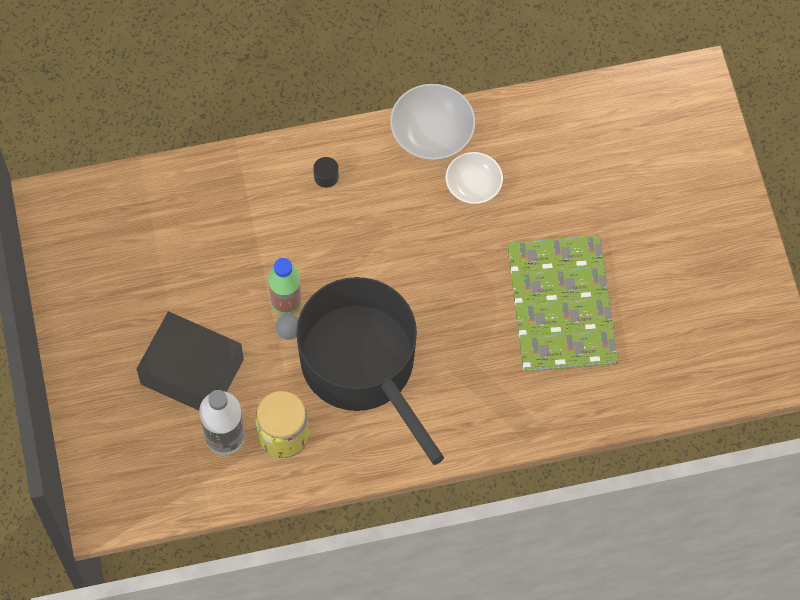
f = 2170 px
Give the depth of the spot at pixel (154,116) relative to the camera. 4.58 m
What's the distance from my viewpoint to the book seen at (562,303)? 3.73 m
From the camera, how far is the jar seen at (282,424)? 3.53 m
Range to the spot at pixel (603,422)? 3.66 m
